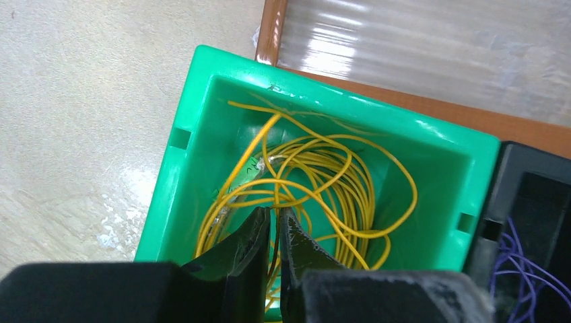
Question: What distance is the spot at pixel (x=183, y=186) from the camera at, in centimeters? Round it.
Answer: It's roughly 11 centimeters from the lens.

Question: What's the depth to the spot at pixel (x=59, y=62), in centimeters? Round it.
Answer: The spot at pixel (x=59, y=62) sits about 17 centimeters away.

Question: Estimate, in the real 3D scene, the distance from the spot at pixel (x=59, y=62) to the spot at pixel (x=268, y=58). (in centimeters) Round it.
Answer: Close to 13 centimeters.

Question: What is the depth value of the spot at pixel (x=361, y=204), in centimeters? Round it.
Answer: Somewhere near 17 centimeters.

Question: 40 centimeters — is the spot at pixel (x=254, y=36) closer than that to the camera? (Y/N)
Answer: Y

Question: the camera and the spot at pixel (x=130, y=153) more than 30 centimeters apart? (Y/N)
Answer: N

